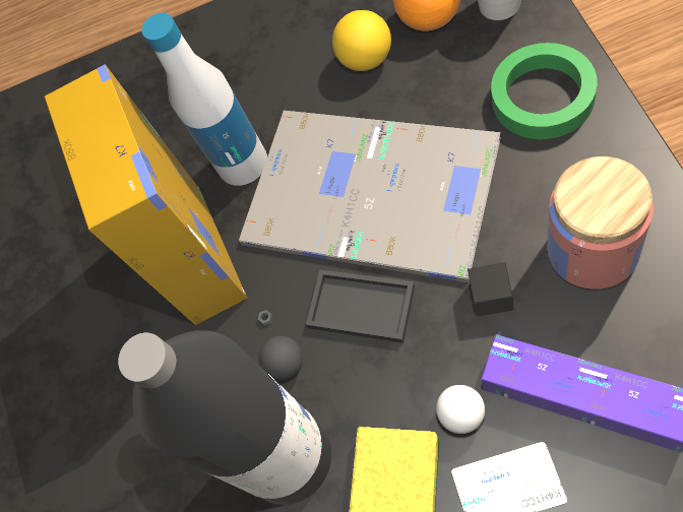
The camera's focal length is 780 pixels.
Input: Tell me how far into the scene the book near x=374, y=193 sits, measured from the camera. Round it.
Output: Roughly 0.82 metres.
Input: Depth of the block near x=491, y=289 from the viewer? Round it.
Output: Roughly 0.72 metres.
Input: How far away from the viewer does the ball near x=361, y=40 sit? Round it.
Output: Roughly 0.85 metres.
Input: Give the depth of the jar near x=599, y=221 relative to the camera. Round it.
Output: Roughly 0.64 metres.
Input: Depth to point x=259, y=230, please. Round it.
Output: Roughly 0.83 metres.
Input: Determine whether point x=575, y=192 or point x=525, y=55 is closer to the camera.
Output: Point x=575, y=192.
Input: Please tell me the depth of point x=467, y=325 as seen from the camera. Round it.
Output: Roughly 0.75 metres.
Input: In terms of distance to the camera, which is greater: point x=303, y=245 or point x=635, y=82?
Output: Point x=635, y=82.
